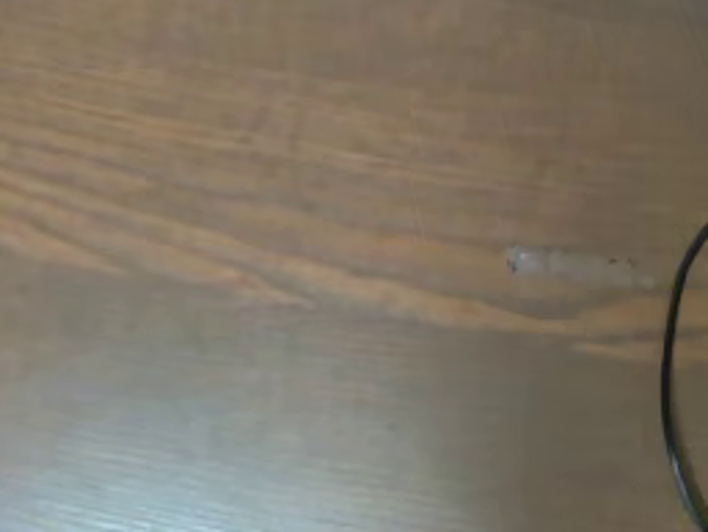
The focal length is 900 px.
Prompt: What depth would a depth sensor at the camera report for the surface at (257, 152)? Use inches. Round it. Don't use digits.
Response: twenty inches

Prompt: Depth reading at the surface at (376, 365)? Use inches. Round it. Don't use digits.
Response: nineteen inches

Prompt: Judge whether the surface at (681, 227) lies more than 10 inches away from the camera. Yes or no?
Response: yes

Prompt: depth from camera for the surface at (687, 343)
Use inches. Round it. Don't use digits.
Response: nineteen inches

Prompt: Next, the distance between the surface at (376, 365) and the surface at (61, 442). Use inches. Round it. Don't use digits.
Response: seven inches

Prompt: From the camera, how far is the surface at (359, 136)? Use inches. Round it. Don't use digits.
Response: twenty inches

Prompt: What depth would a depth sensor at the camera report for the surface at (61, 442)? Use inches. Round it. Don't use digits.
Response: nineteen inches

